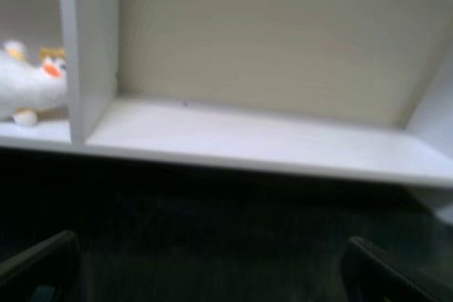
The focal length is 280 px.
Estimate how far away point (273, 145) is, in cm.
36.0
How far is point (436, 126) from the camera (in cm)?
47.0
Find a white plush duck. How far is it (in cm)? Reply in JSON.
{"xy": [7, 89], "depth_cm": 27.6}
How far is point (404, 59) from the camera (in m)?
0.47
